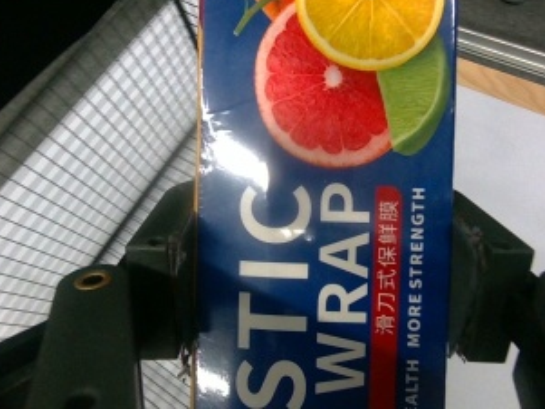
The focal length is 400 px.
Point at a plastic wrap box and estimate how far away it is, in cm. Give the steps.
Pixel: (326, 199)
Edges: (197, 189), (451, 193)
Apparent size = √((451 − 197)² + (193 − 189)²) = 254 px
True size ≈ 5.0 cm
Depth = focal length × true size / apparent size = 400 × 5.0 / 254 = 7.9 cm
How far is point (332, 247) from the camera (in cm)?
7.8
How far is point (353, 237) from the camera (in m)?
0.078
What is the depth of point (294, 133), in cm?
7.8
